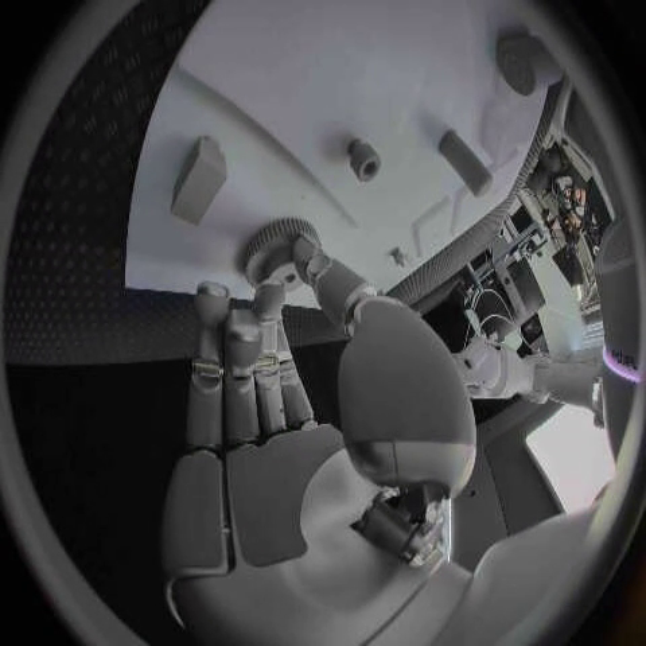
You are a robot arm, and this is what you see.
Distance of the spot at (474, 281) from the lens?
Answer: Relative to the camera, the spot at (474, 281) sits at a depth of 949 millimeters.
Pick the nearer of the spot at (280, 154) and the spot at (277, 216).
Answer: Measured from the camera, the closer of the spot at (280, 154) and the spot at (277, 216) is the spot at (280, 154).
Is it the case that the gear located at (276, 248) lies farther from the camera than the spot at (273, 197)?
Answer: Yes.
